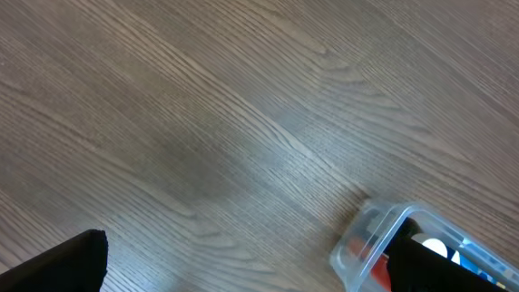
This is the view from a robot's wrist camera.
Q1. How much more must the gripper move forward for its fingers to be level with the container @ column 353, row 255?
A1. Roughly 22.3 cm.

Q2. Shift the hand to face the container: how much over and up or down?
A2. Approximately 14.5 cm right and 24.2 cm down.

